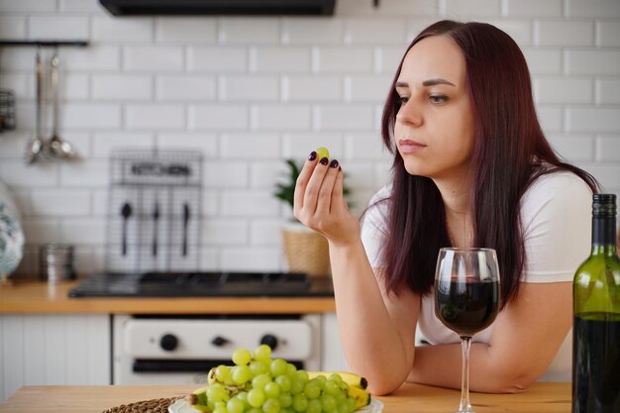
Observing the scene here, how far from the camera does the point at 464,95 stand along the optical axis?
5.05ft

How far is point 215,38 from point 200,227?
2.43 ft

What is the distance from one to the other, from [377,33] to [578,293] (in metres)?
2.15

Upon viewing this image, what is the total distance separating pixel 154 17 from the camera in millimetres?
3033

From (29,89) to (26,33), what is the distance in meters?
0.22

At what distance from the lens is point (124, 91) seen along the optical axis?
305cm

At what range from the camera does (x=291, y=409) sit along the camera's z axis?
3.31ft

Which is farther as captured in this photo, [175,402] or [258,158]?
[258,158]

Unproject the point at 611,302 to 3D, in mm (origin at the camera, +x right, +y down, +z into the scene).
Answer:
(393, 125, 1022)

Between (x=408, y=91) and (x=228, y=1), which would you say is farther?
(x=228, y=1)

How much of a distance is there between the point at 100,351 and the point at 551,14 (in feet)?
6.85

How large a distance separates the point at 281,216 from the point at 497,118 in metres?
1.62

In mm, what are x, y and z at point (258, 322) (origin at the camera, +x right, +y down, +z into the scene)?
(-165, 368, 2492)

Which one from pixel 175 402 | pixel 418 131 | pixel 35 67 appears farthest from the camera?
pixel 35 67

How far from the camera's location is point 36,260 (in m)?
3.06

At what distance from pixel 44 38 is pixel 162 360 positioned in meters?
1.37

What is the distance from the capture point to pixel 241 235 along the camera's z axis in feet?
10.2

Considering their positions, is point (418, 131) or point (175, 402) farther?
point (418, 131)

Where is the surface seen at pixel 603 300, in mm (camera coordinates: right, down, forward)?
(384, 123, 1024)

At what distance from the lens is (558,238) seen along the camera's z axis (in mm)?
1464

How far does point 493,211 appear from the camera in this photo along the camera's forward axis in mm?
1521

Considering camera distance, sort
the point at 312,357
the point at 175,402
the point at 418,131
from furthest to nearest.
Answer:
the point at 312,357 > the point at 418,131 > the point at 175,402

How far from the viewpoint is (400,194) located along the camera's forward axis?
170 centimetres
